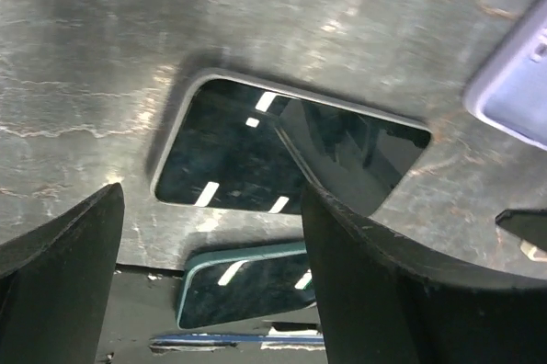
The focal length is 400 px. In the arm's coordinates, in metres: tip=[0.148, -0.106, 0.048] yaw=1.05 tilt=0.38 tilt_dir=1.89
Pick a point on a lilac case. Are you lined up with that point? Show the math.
Lilac case: at (533, 88)
Where the gripper would land: (193, 148)
Gap right in the image ≈ 0.194 m
Gap up in the image ≈ 0.001 m
Image right, in the arm's axes = (cos(yaw), sin(yaw)) = (cos(1.05), sin(1.05)) = (0.498, 0.867)
Image up, in the arm's axes = (-sin(yaw), cos(yaw)) = (-0.867, 0.498)
Move = gap right × image right + gap up × image up = 0.194 × (0.498, 0.867) + 0.001 × (-0.867, 0.498) = (0.096, 0.169) m
Target = tip + move = (0.148, -0.106) + (0.096, 0.169) = (0.244, 0.063) m
Length of the move = √(0.096² + 0.169²) = 0.194 m
Lined up (within 0.02 m)? 0.194 ≥ 0.02, so no
